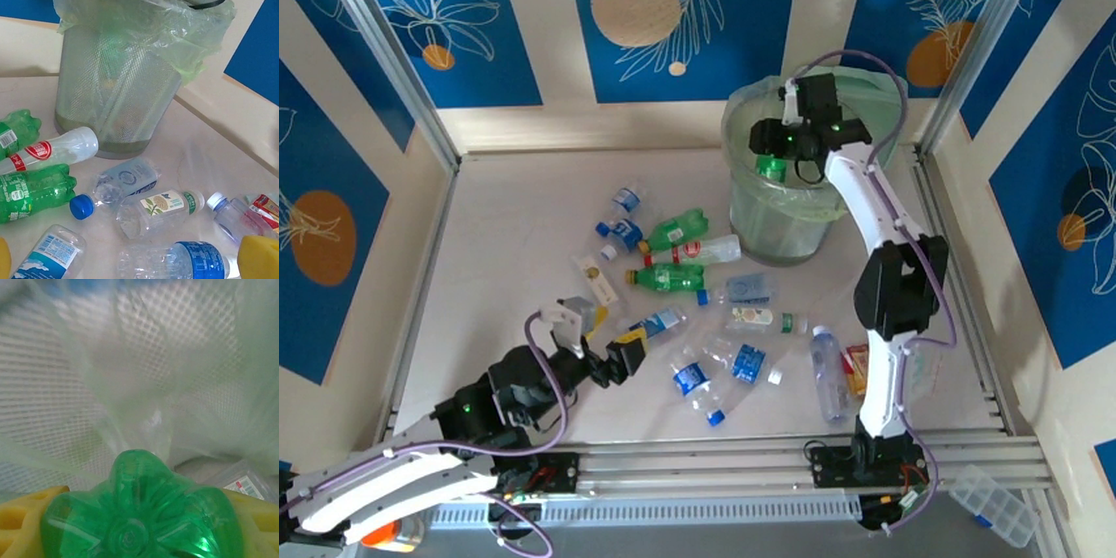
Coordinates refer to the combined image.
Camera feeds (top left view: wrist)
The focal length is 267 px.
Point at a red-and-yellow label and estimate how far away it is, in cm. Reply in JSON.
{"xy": [264, 216], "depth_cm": 43.7}
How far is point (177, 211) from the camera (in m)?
0.379
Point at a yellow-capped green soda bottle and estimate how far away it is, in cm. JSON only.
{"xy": [10, 192], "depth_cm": 31.3}
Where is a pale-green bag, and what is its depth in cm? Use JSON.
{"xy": [200, 30], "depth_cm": 35.5}
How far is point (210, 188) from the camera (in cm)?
53.4
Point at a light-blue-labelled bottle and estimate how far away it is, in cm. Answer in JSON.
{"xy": [40, 270], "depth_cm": 25.5}
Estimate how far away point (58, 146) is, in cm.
40.7
